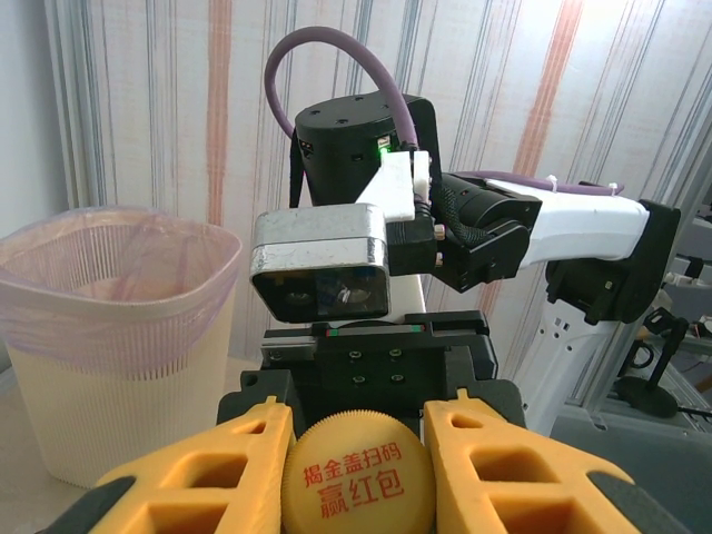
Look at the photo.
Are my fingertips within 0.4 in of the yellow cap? no
